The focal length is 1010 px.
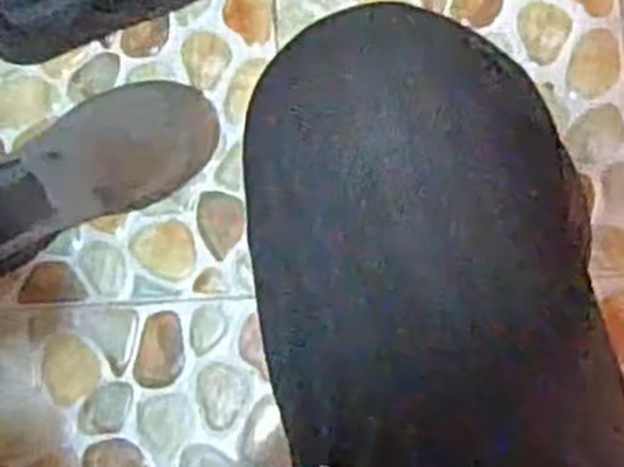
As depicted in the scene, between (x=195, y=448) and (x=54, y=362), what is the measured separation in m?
0.149

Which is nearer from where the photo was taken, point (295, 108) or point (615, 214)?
point (295, 108)

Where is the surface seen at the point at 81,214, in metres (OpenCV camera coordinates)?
(-0.202, -0.017, 0.875)

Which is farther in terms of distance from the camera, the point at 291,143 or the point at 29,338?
the point at 29,338

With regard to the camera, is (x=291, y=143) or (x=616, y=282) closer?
(x=291, y=143)

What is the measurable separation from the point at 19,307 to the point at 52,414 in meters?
0.101

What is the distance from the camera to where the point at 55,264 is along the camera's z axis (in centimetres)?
91.0

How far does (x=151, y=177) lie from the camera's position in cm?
89.7

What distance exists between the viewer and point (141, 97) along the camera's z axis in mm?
868

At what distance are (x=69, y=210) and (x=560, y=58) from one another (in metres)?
0.449

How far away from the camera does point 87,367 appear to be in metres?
0.898

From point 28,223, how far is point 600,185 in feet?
1.660

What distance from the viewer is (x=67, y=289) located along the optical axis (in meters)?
0.907

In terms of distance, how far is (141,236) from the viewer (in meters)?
0.908

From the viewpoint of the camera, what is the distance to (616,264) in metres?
0.881

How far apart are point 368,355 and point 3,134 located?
1.994 ft

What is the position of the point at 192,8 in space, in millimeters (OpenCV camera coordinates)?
(-109, -206, 915)

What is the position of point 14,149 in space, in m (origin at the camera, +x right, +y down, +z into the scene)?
(-0.274, -0.077, 0.915)

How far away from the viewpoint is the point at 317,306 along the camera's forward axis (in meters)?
0.428

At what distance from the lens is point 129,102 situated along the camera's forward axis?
867 millimetres

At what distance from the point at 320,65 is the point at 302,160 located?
4.0cm
